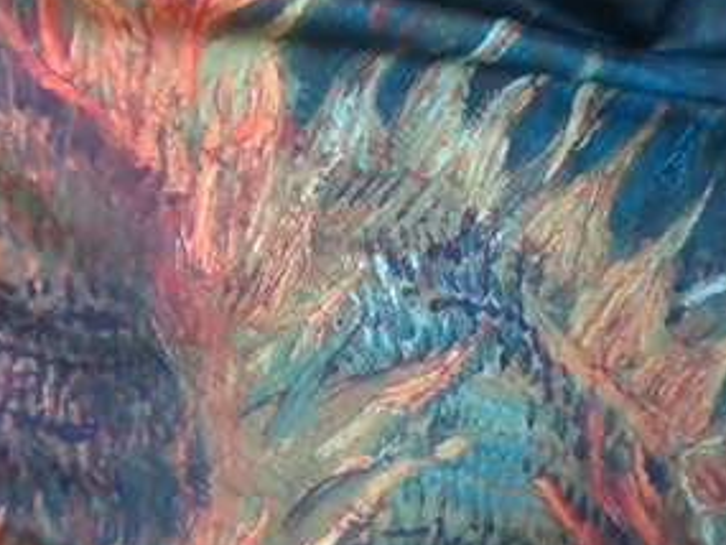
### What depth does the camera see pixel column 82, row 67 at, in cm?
43 cm

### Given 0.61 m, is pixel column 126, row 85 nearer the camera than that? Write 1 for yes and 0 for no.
1

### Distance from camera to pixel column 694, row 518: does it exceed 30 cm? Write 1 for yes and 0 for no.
1

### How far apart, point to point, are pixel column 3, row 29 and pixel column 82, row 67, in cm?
3 cm

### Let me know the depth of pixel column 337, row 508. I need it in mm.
470 mm

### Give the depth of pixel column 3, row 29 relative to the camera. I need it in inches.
17 in

